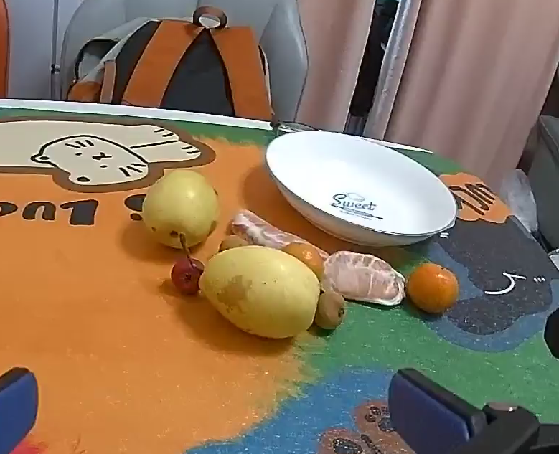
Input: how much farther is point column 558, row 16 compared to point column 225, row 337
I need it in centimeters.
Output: 150.2
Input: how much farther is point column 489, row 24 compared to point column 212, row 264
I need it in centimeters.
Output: 144.2
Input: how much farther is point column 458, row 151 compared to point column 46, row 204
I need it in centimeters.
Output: 165.6
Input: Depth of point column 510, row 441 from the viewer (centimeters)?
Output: 7.7
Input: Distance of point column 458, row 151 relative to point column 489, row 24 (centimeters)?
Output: 54.3
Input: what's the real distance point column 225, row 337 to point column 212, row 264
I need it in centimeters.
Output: 5.3
